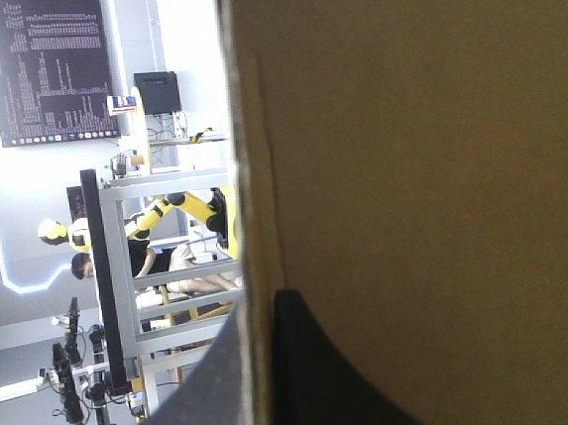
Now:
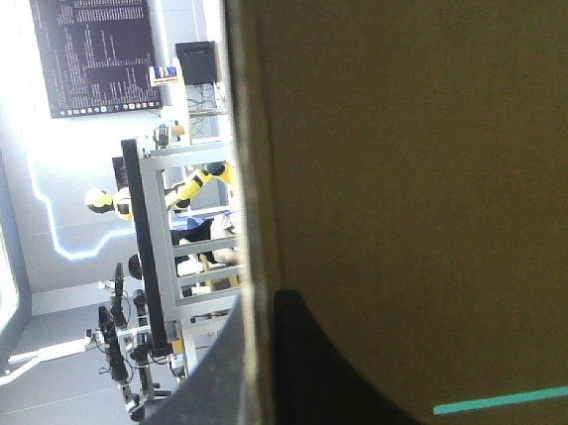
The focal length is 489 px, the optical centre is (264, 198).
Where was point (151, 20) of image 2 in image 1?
[108, 50]
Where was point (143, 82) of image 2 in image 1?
[100, 111]
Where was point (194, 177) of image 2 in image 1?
[154, 207]
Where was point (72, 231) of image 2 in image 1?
[22, 264]
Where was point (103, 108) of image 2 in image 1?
[58, 137]
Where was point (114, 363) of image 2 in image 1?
[69, 403]
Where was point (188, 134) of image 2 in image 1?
[148, 163]
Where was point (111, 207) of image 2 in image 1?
[65, 239]
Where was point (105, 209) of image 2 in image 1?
[59, 241]
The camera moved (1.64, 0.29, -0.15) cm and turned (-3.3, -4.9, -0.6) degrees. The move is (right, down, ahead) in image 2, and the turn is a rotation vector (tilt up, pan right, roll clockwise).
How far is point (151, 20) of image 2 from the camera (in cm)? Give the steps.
Same point in image 1: (108, 50)
Lens distortion: small
With the camera's turn undone = (108, 50) rotated by (3.3, 4.9, 0.6) degrees = (152, 21)
Parallax in x = 152 − 151 = 1 px, too small to triangulate
Estimated depth ≈ 463.2 cm
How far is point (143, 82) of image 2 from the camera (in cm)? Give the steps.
Same point in image 1: (100, 111)
Lens distortion: small
With the camera's turn undone = (100, 111) rotated by (3.3, 4.9, 0.6) degrees = (145, 83)
Parallax in x = 145 − 143 = 2 px, too small to triangulate
Estimated depth ≈ 471.5 cm
